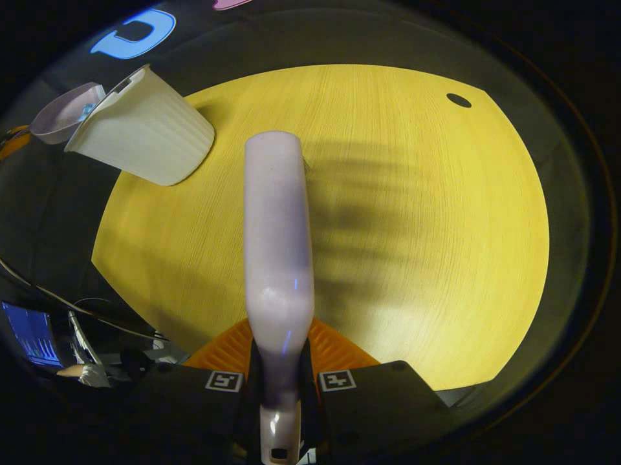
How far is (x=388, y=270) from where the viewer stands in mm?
187

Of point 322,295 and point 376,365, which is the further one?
point 322,295

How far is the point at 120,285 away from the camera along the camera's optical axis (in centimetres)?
27.2

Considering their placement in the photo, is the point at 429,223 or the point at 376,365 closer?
the point at 376,365

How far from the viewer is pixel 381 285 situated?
0.186 meters

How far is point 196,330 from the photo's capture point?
215 mm

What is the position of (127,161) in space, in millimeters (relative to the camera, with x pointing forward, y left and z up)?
(186, 246, 118)

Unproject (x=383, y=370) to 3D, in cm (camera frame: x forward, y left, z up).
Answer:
(6.7, -3.6, -6.6)

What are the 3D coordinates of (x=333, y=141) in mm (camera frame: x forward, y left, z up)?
(232, -32, 127)

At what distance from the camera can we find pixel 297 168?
0.115 m

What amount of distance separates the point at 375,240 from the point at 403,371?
14.8 cm

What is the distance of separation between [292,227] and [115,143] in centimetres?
26.4

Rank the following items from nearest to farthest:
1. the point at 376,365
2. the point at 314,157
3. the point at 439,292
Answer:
the point at 376,365
the point at 439,292
the point at 314,157

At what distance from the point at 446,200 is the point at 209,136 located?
0.344 meters

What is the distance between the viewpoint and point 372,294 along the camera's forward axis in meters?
0.187

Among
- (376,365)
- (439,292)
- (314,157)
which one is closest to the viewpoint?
(376,365)

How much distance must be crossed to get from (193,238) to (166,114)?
0.204 metres

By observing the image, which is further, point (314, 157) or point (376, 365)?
point (314, 157)

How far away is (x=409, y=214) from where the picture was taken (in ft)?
0.639

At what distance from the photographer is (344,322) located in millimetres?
187

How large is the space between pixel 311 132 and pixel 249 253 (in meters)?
0.218

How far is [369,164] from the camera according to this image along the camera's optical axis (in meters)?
0.215

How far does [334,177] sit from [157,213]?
293mm
